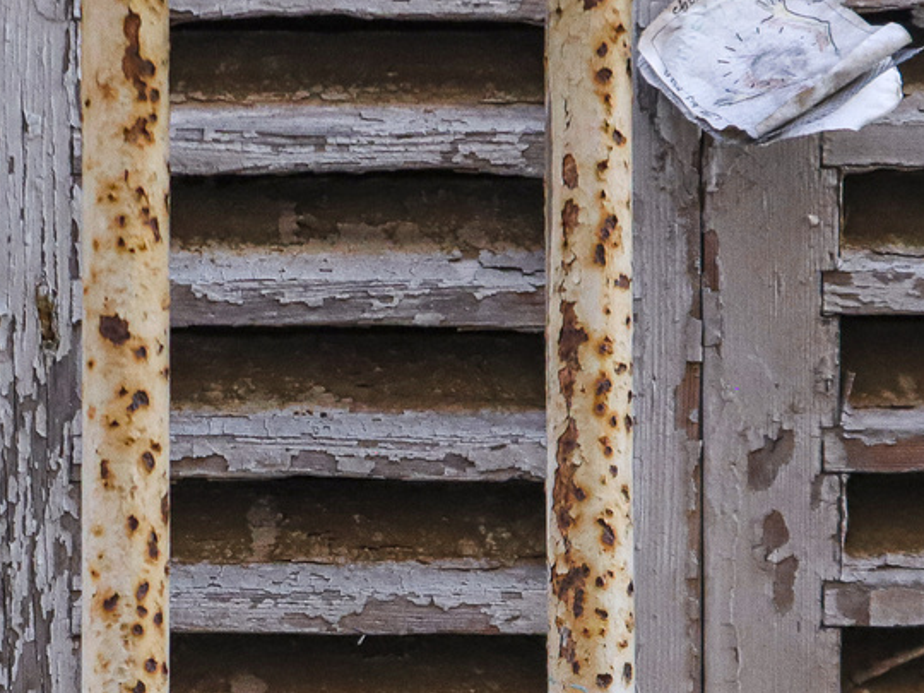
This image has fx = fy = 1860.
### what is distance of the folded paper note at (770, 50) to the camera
Around 22.4 inches

